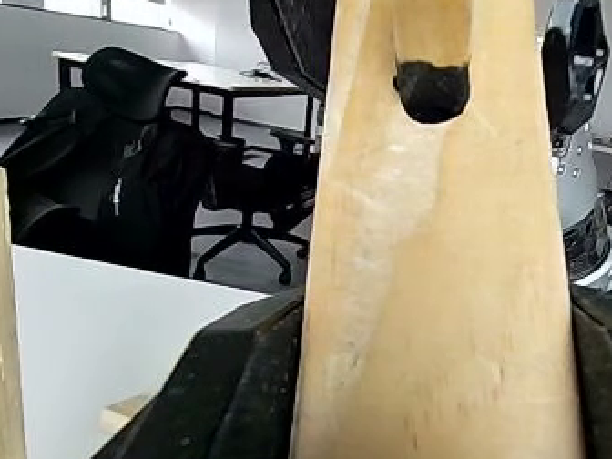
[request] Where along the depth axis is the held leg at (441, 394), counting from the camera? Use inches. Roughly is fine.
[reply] approx. 3 in
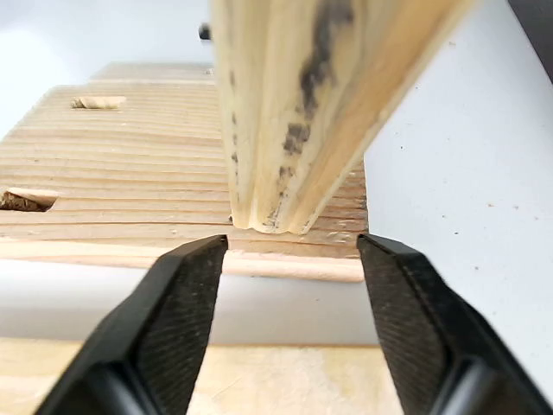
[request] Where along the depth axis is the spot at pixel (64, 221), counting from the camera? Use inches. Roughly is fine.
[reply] approx. 5 in
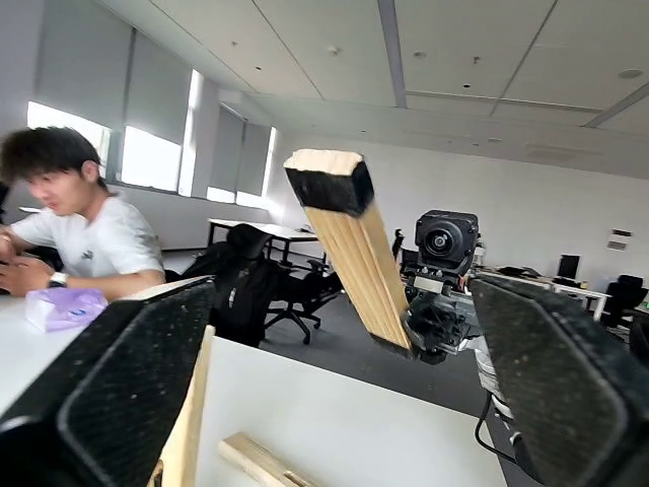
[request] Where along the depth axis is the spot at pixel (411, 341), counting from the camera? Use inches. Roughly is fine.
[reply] approx. 9 in
